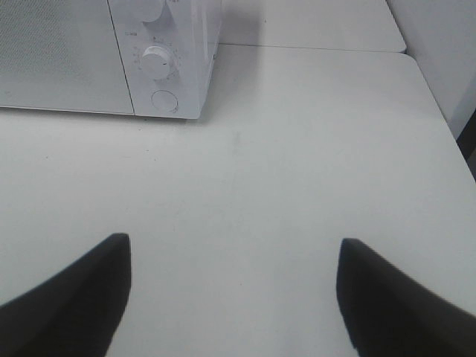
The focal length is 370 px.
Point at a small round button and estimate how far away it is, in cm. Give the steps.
Position in the image: (164, 100)
Endpoints: (152, 101), (177, 101)
Span in the image = 177 - 152 = 25 px
Physical span ≈ 3.4 cm
Distance = focal length * physical span / span in the image = 370 * 3.4 / 25 = 50.3 cm
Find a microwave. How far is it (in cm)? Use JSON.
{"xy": [132, 57], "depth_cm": 45.0}
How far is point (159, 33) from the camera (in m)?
0.425
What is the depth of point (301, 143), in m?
0.504
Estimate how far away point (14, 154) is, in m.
0.496
